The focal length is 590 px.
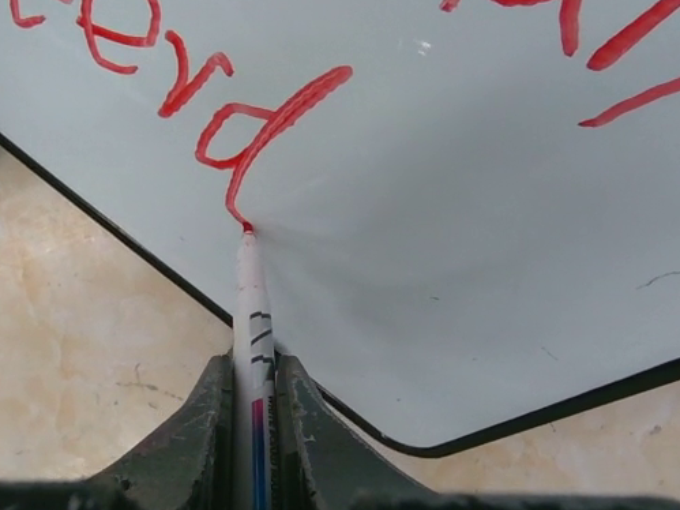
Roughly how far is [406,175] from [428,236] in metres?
0.019

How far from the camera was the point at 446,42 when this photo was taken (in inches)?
4.99

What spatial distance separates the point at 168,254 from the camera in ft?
0.694

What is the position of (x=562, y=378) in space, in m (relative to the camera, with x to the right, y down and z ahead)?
(0.063, 0.036, 0.175)

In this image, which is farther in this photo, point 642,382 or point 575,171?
point 642,382

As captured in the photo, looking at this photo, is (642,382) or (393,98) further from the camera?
(642,382)

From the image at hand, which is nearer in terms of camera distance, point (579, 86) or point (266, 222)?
point (579, 86)

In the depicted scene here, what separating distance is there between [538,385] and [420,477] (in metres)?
0.108

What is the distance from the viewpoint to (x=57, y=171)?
0.206 m

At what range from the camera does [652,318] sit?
0.151 metres

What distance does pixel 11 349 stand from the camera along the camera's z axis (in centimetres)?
23.3

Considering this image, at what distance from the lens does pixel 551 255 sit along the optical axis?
15.0 centimetres

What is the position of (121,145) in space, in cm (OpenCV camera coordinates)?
(-7.0, -3.5, 18.4)

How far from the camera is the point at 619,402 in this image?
0.280 m

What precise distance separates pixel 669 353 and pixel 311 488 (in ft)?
0.403

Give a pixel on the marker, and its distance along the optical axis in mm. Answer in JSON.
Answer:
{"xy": [250, 282], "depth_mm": 157}

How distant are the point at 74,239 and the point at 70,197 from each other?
0.090 feet

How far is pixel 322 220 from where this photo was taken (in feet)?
0.563
